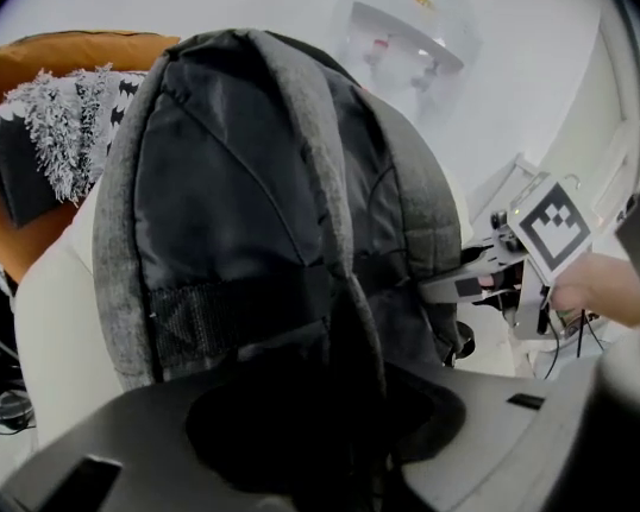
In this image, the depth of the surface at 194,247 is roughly 10.1 centimeters.
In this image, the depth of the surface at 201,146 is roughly 8.5 centimeters.
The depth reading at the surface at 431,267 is 19.0 centimeters.
